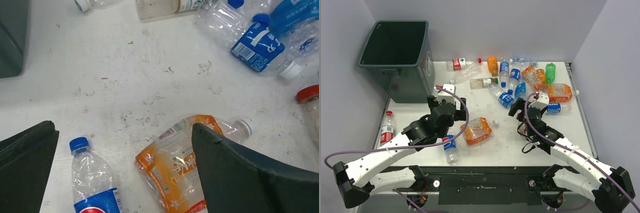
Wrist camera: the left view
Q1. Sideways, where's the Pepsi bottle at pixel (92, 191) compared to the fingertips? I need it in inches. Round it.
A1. 2 inches left.

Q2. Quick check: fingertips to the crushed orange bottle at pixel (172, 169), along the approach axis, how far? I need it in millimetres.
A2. 47 millimetres.

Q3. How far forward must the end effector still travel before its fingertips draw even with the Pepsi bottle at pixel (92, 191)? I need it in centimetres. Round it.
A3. 3 centimetres.

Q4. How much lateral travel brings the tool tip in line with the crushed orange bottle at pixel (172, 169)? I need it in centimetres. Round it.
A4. 6 centimetres right.

